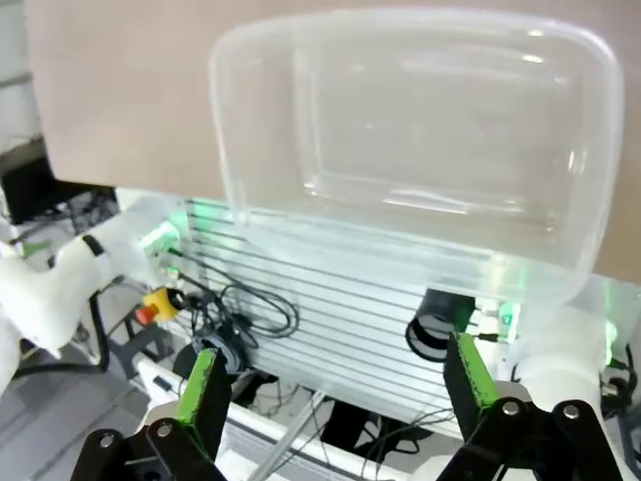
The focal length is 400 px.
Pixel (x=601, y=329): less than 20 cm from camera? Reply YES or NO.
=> NO.
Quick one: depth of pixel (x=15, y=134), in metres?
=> ~2.139 m.
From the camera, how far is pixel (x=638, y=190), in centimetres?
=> ~28.2 cm.
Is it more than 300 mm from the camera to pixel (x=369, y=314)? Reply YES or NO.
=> YES.
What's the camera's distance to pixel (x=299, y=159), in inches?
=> ~17.5 in.
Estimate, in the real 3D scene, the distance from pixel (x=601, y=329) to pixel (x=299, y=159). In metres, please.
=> ~0.430 m.
